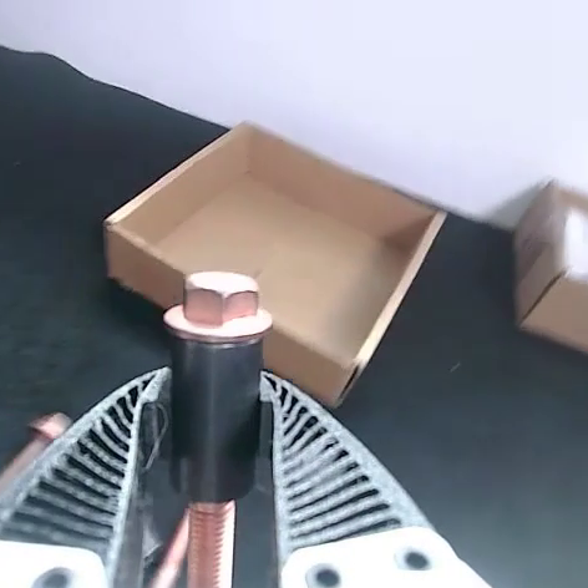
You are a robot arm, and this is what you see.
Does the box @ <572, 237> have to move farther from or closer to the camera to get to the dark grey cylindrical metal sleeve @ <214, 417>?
closer

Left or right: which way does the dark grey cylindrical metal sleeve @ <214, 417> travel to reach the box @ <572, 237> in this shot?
right

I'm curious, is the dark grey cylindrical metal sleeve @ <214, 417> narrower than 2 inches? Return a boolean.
true

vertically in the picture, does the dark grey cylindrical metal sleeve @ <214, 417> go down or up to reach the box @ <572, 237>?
up

